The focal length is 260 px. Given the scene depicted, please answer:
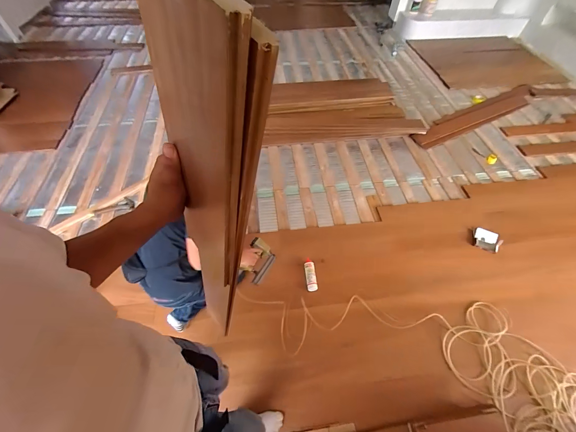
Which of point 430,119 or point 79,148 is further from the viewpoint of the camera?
point 430,119

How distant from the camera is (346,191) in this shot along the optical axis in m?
1.907

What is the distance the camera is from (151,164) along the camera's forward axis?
214.8 centimetres

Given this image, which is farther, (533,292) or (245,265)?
(533,292)

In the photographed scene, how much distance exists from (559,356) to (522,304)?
0.250 m

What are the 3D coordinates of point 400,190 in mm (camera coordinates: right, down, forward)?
(827, -188, 1950)

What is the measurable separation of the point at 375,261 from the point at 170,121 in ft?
5.063

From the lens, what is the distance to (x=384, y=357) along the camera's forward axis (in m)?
1.274

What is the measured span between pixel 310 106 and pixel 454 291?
1.787 metres

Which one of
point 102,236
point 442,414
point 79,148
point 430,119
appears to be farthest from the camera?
point 430,119

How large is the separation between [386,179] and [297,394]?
150.7 centimetres

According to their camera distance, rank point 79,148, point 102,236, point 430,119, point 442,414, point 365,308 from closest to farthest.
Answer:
point 102,236, point 442,414, point 365,308, point 79,148, point 430,119

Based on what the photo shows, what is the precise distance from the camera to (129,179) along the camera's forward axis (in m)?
1.929

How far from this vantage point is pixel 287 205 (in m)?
1.864

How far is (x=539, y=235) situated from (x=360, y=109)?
157.5 cm

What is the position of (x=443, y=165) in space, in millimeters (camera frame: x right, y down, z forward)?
(1196, -388, 2032)

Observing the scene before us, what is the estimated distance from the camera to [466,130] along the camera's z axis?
85.86 inches

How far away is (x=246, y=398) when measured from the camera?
1.200 meters

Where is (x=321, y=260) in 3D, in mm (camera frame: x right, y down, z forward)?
(208, 281, 1660)

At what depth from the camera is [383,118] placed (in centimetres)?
225.7

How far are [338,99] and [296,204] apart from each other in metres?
1.156

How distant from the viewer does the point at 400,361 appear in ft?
4.156
